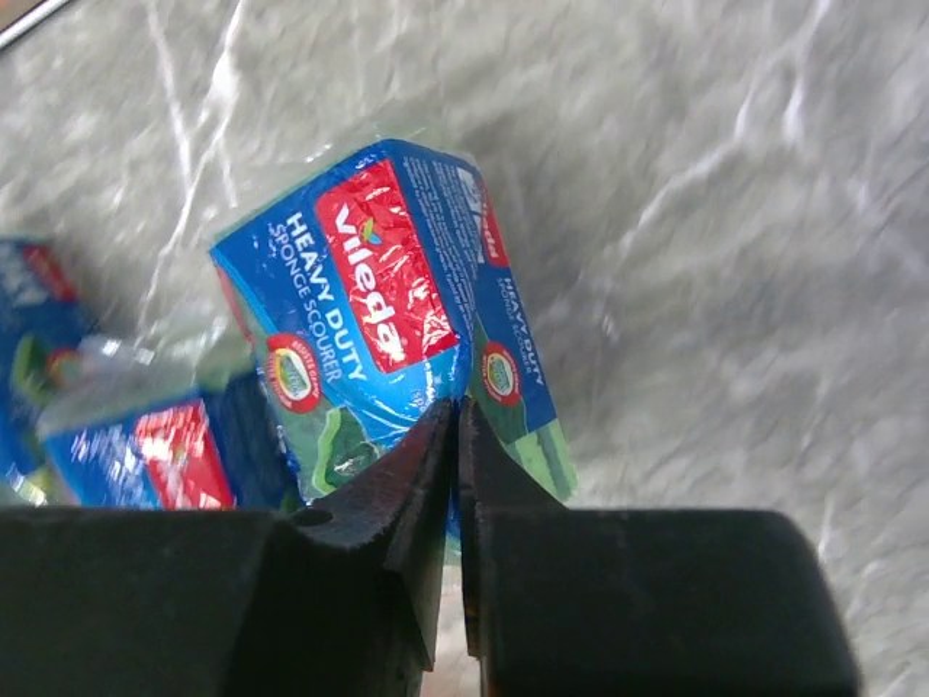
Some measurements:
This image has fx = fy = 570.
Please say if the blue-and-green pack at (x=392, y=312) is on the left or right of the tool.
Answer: The answer is left.
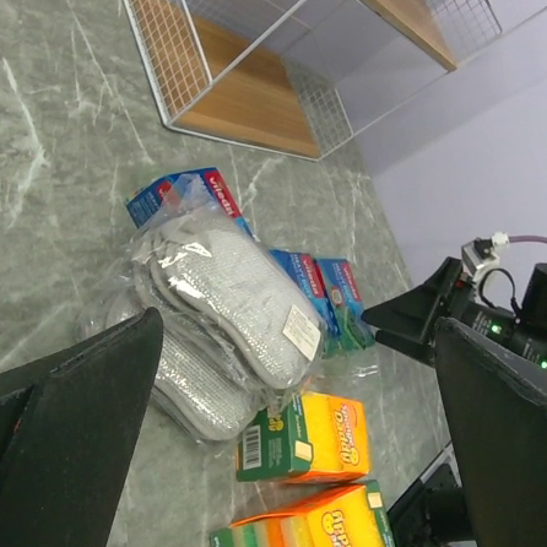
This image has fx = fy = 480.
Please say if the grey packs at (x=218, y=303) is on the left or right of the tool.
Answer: The answer is left.
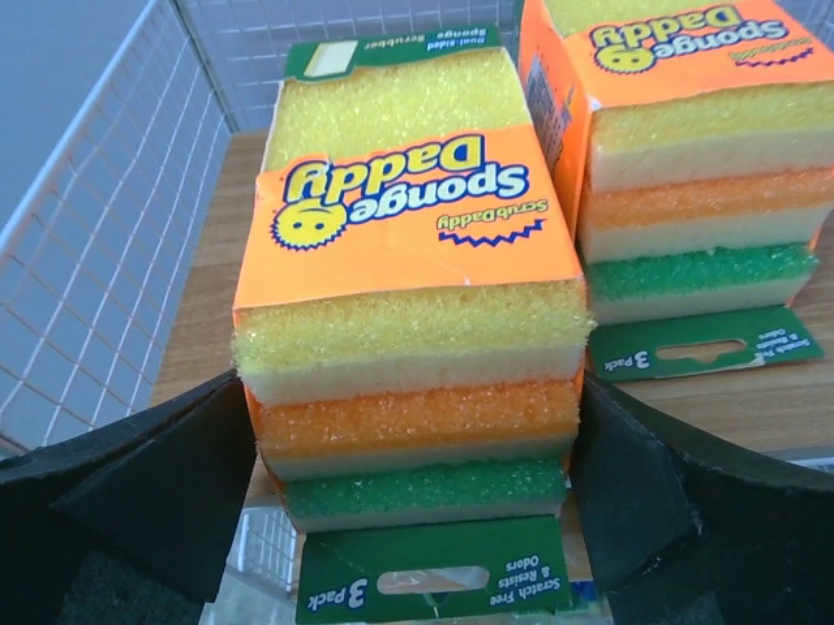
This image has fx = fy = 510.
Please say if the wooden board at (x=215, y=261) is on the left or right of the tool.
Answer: The answer is left.
